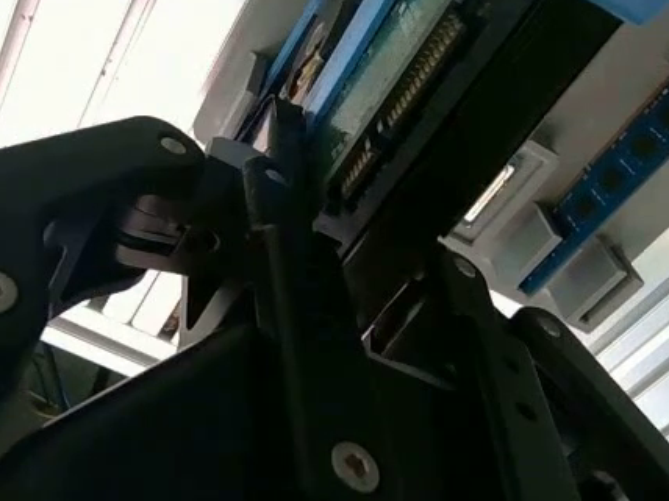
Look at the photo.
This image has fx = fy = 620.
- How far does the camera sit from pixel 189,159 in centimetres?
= 10.5
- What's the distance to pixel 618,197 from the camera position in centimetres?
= 25.7
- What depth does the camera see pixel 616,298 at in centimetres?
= 28.3
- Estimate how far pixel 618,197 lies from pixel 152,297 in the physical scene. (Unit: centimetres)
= 22.3
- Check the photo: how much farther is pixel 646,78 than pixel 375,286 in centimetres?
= 12.7
